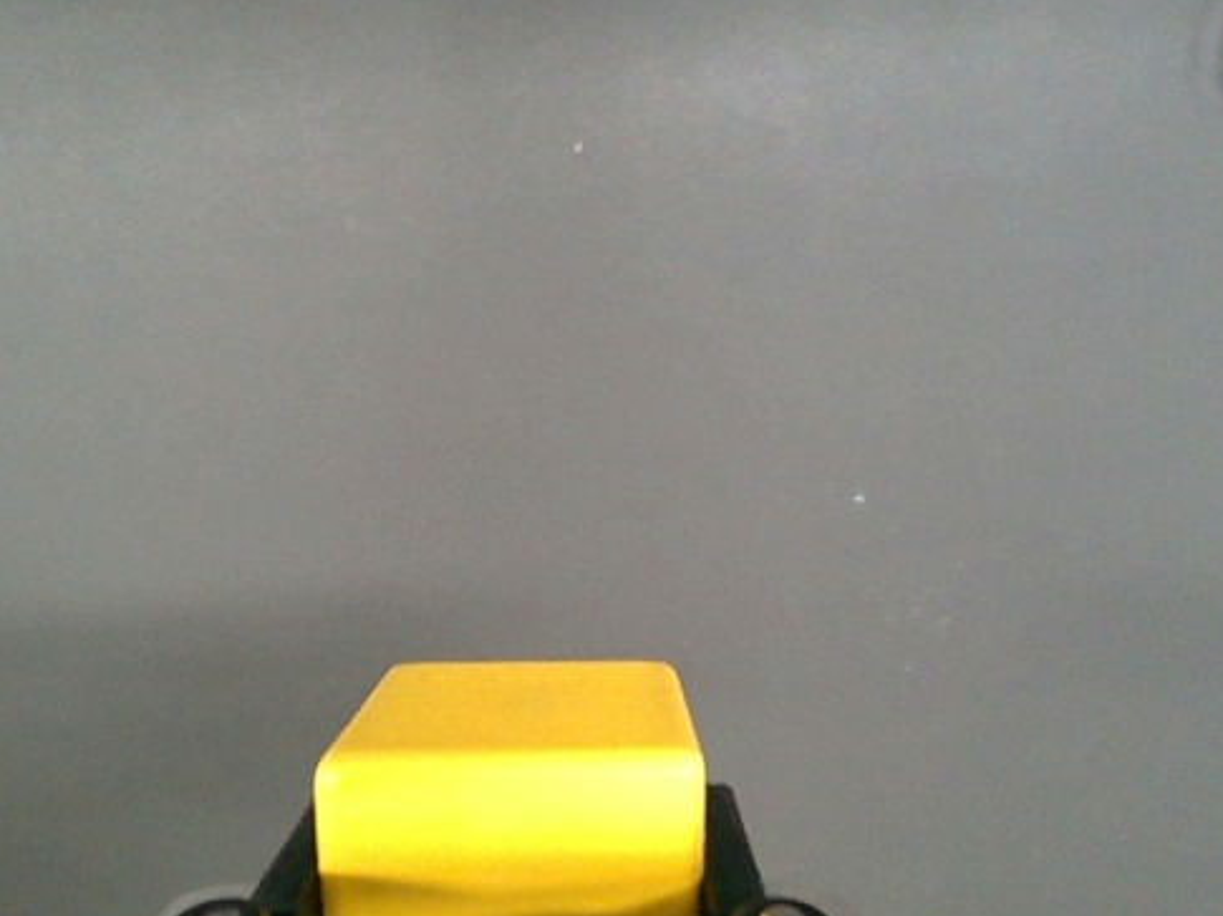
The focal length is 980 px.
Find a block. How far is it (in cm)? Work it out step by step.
Position in the image: (508, 828)
Edge pixels: (321, 883), (702, 883)
Apparent size = 702 − 321 = 381 px
Physical size ≈ 4.7 cm
Depth = focal length × physical size ÷ apparent size = 980 × 4.7 ÷ 381 = 12.1 cm
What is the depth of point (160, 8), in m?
0.481
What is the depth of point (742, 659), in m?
0.549
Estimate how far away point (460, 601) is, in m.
0.545
